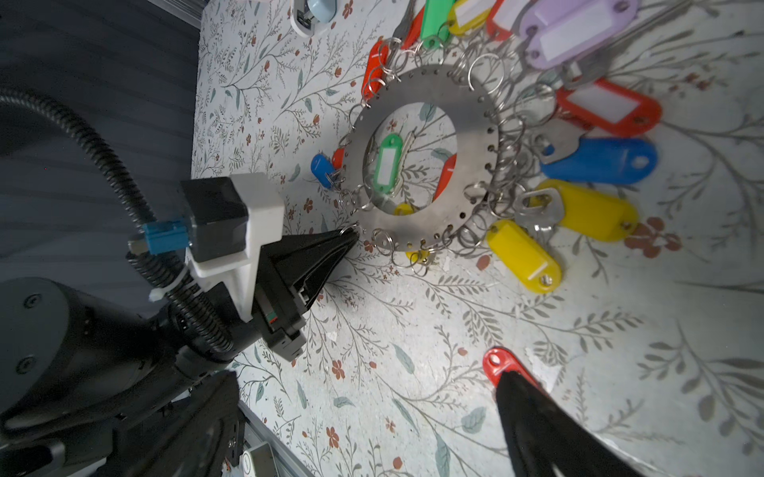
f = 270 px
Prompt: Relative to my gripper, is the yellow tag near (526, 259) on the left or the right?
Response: right

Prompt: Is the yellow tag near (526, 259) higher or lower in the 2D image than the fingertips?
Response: higher

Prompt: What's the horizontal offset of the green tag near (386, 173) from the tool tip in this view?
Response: 1.9 centimeters right

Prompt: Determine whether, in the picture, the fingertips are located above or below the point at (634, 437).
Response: above

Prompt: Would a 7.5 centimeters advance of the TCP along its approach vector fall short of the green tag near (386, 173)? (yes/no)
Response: yes

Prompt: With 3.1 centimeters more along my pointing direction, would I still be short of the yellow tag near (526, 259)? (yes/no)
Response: yes

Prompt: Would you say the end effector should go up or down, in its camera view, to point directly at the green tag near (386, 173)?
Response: up

